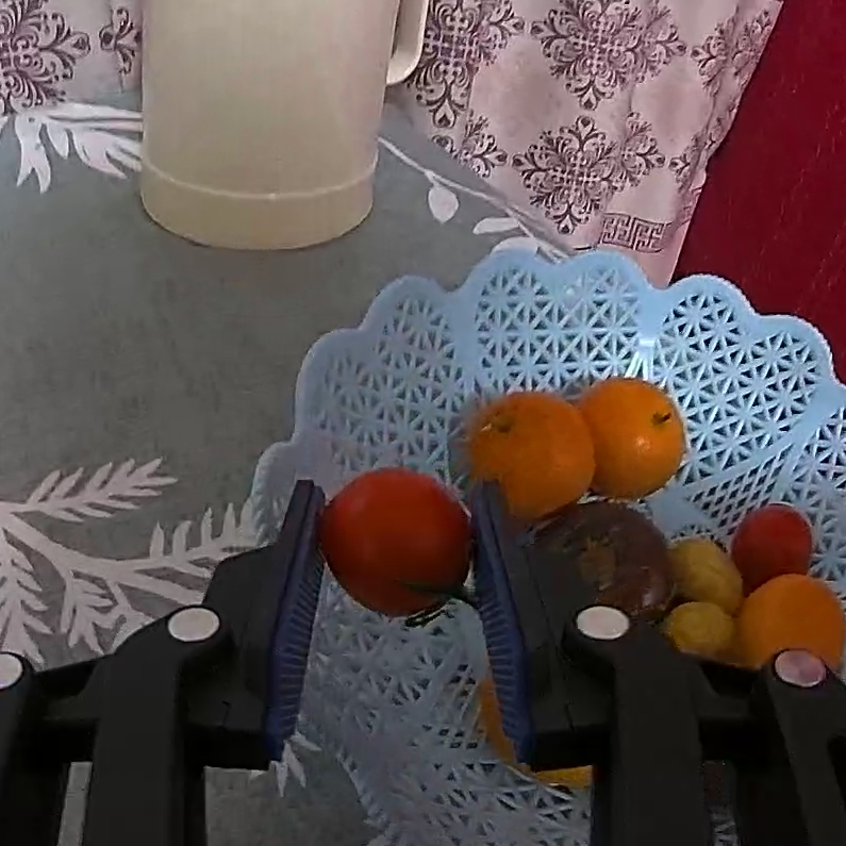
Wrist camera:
what depth is the brown fruit at
158 millimetres
Could you estimate how far the red tomato at (395, 542) is from the camera?
107 millimetres
Work out how far the light blue lattice basket at (612, 302) is from the camera's viewpoint.
229 millimetres
Find a small red fruit. Give the pixel, then the depth in mm.
(773, 542), 174 millimetres
